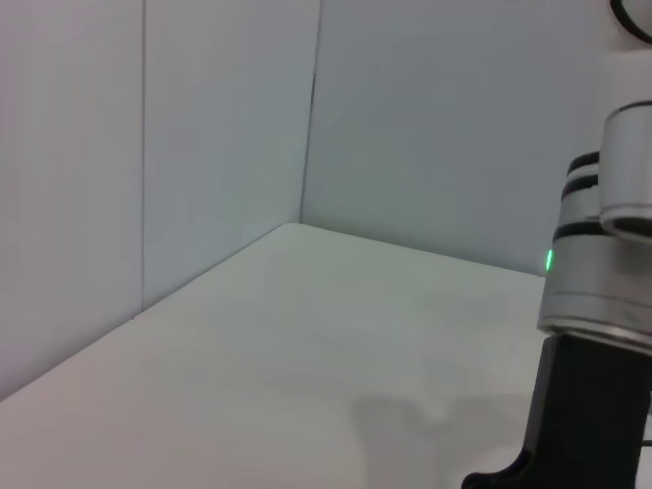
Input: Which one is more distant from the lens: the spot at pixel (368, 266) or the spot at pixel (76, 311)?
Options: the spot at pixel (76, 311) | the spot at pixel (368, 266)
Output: the spot at pixel (368, 266)
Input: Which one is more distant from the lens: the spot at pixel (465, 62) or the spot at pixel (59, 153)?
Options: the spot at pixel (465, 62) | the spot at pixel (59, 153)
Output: the spot at pixel (465, 62)
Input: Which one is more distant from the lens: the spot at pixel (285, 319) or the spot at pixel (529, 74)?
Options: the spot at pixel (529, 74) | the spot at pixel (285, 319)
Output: the spot at pixel (529, 74)
